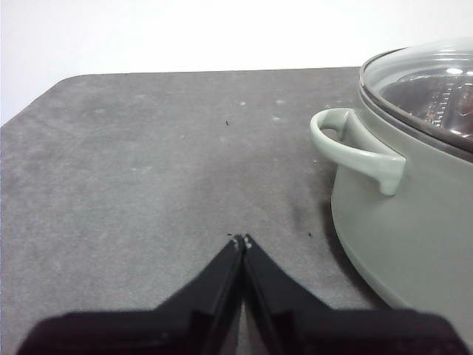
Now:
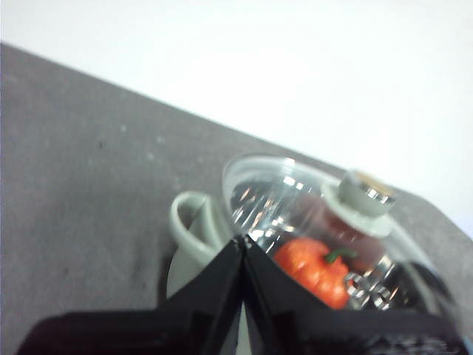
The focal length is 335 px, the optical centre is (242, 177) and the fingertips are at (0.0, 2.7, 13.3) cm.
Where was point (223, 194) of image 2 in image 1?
[372, 95]
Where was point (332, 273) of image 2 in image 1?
out of view
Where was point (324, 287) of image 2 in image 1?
out of view
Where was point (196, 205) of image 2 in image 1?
[340, 119]
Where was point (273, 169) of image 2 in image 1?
[427, 62]
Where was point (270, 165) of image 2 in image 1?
[420, 56]
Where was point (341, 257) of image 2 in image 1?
out of view
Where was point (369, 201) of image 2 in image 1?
out of view
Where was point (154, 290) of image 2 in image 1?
[321, 236]
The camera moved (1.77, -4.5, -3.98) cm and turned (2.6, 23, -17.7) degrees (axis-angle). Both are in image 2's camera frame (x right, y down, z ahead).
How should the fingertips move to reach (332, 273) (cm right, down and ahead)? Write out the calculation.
Match in image 1: out of view, so can't triangulate
Depth by eye ~ 31.3 cm
Right of the camera = (x - centre x) * depth / focal length = (332 - 242) * 31.3 / 335 = 8.4 cm
Down from the camera = (y - centre y) * depth / focal length = (273 - 177) * 31.3 / 335 = 9.0 cm
From the fingertips = (right, down, depth) - fingertips = (8.4, 9.0, 31.3) - (0.0, 2.7, 13.3) = (8.4, 6.3, 18.0) cm
Between the fingers? no
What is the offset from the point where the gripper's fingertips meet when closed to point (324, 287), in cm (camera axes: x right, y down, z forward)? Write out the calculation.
Match in image 1: out of view, so can't triangulate
Depth by eye ~ 30.1 cm
Right of the camera = (x - centre x) * depth / focal length = (324 - 242) * 30.1 / 335 = 7.4 cm
Down from the camera = (y - centre y) * depth / focal length = (287 - 177) * 30.1 / 335 = 9.9 cm
From the fingertips = (right, down, depth) - fingertips = (7.4, 9.9, 30.1) - (0.0, 2.7, 13.3) = (7.4, 7.2, 16.8) cm
Between the fingers? no
